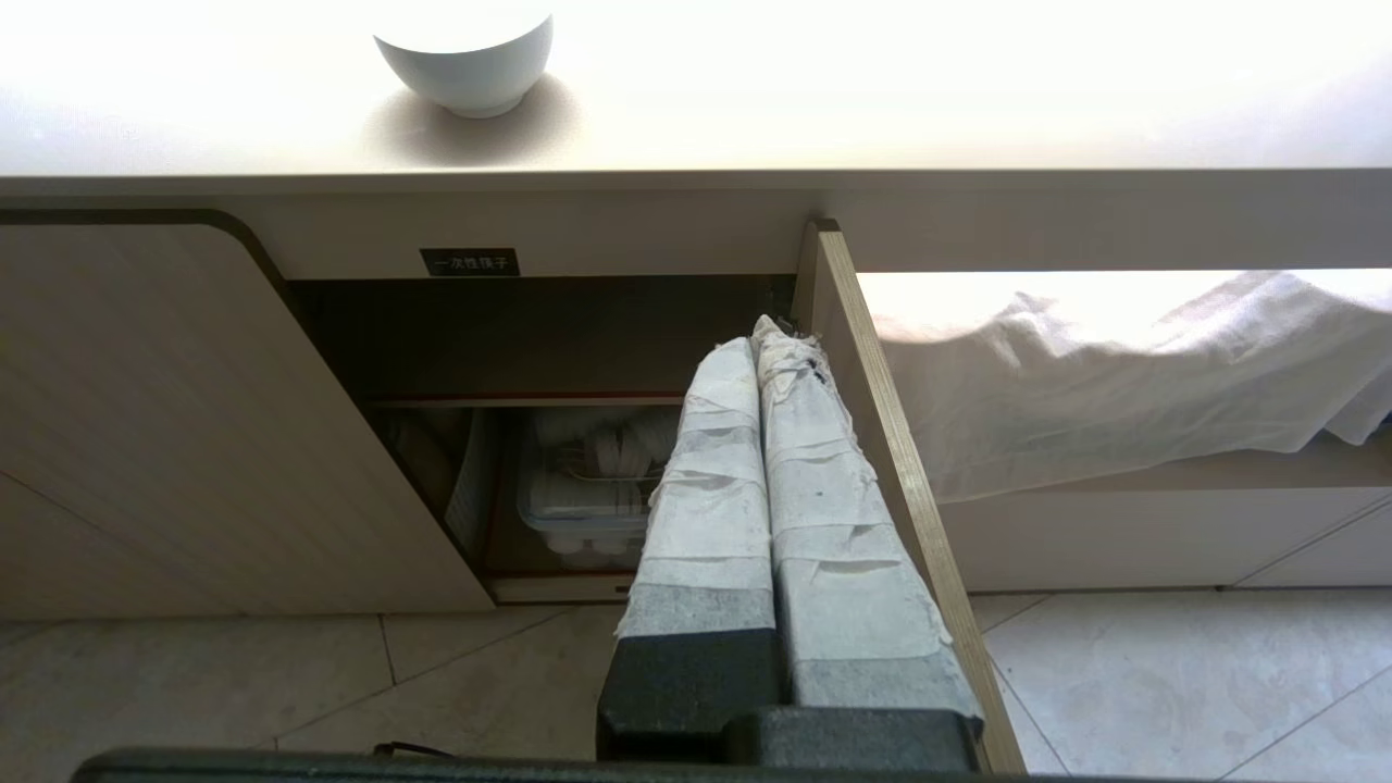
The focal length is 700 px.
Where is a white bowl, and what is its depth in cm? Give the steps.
Location: (491, 61)
Endpoints: (385, 59), (546, 59)
Size in the image = 546 - 385 = 161 px
Real size ≈ 9.4 cm
Distance = focal length · real size / size in the image = 700 · 9.4 / 161 = 40.9 cm
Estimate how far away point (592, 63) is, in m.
0.500
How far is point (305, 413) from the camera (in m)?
0.649
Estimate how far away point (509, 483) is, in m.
1.194
